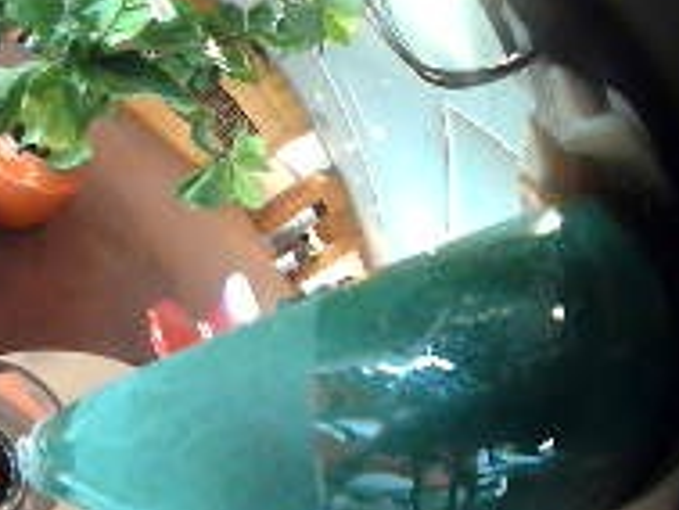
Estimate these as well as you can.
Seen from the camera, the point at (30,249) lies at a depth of 0.83 m.
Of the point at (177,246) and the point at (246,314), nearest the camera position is the point at (246,314).
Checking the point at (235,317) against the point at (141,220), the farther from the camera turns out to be the point at (141,220).
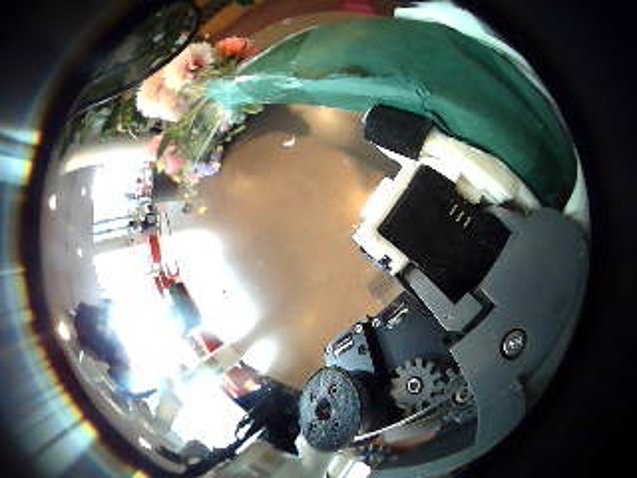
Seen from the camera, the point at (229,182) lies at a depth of 0.21 m.
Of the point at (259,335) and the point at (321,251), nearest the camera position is the point at (321,251).
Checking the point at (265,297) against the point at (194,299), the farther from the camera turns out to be the point at (194,299).
